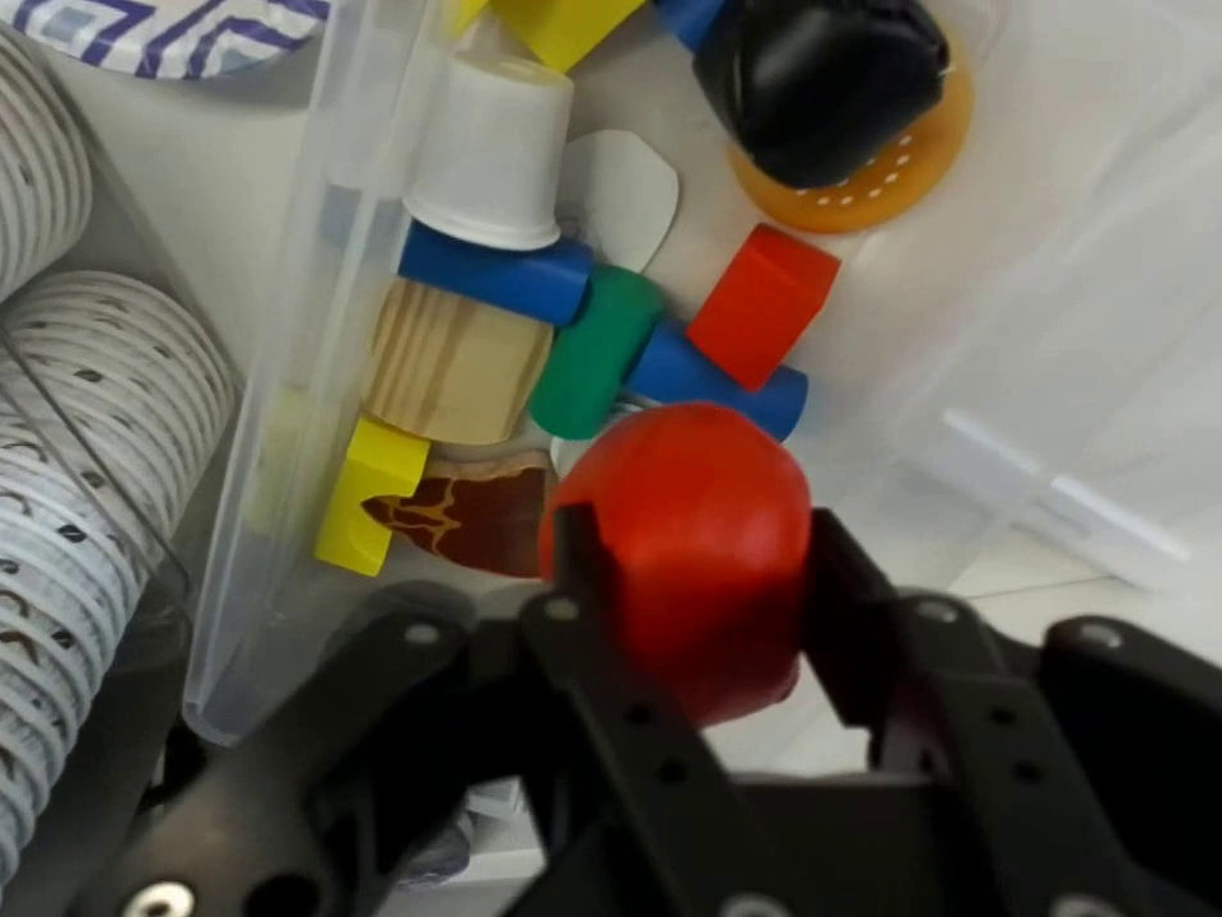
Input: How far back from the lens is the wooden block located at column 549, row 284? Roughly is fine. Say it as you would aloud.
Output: three hundred millimetres
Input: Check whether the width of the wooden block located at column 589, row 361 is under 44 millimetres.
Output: yes
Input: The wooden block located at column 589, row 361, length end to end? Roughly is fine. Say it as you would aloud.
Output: sixty-five millimetres
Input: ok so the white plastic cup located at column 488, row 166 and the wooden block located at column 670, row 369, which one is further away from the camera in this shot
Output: the wooden block
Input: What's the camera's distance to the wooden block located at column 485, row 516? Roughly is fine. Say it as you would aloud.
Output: three hundred eighty-nine millimetres
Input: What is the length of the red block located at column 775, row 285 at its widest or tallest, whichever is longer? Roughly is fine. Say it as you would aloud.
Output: forty-eight millimetres
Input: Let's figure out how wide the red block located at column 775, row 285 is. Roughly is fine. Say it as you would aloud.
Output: thirty-one millimetres
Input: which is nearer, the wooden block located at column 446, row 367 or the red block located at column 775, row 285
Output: the red block
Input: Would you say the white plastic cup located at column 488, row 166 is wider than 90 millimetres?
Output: no
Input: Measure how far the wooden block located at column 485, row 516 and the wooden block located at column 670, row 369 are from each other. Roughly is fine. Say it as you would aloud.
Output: one hundred nine millimetres
